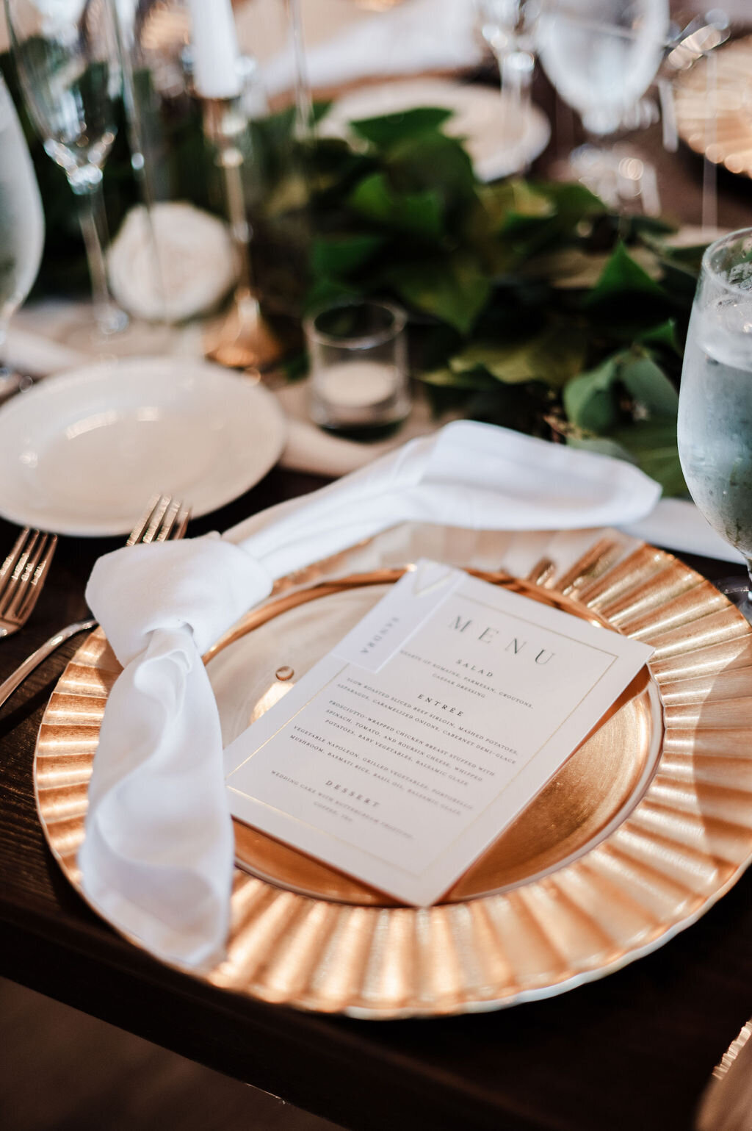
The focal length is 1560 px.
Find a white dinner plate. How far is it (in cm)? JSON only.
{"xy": [465, 121], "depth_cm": 129.4}
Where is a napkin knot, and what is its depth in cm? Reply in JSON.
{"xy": [174, 591], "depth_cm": 71.3}
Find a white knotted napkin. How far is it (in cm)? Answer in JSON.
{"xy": [224, 579], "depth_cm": 72.6}
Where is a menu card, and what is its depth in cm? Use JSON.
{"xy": [425, 730], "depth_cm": 68.6}
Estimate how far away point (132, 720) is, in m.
0.668
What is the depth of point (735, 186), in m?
1.123
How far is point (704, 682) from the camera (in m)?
0.696
